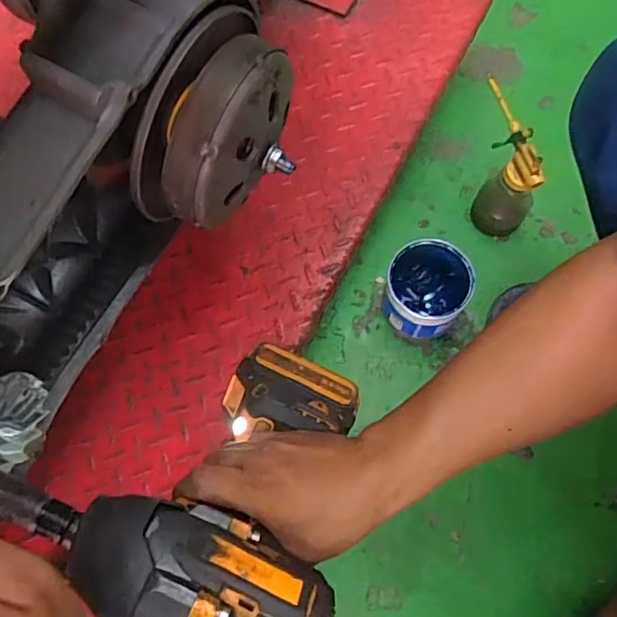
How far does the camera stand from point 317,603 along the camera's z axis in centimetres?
32.8

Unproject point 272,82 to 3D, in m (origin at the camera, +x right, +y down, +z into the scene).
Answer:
(-0.023, -0.144, 0.365)

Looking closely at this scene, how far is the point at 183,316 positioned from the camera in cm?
60.9

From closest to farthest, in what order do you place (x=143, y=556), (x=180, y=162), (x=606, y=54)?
(x=143, y=556) → (x=180, y=162) → (x=606, y=54)

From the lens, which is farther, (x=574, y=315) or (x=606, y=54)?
(x=606, y=54)

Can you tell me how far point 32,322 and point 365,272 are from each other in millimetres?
444

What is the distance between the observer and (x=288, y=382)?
0.495m

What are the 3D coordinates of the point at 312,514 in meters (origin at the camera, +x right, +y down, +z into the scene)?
(0.003, 0.134, 0.370)

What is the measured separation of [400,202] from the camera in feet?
2.621

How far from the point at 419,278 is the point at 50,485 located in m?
0.488

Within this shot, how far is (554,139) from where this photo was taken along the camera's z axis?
2.660 feet

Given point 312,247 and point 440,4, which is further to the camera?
point 440,4

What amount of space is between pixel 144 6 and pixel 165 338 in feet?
1.144

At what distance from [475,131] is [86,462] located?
25.89 inches

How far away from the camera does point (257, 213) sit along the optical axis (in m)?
0.646

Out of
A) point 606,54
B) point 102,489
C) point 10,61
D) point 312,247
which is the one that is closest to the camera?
point 606,54

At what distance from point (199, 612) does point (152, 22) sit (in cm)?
32.6

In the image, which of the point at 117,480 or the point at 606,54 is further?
the point at 117,480

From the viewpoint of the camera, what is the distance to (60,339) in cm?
43.5

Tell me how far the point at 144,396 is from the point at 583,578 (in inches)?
20.92

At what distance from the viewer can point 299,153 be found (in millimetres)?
667

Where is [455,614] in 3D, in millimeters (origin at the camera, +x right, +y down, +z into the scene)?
(167, 346, 645)

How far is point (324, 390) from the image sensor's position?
1.656ft
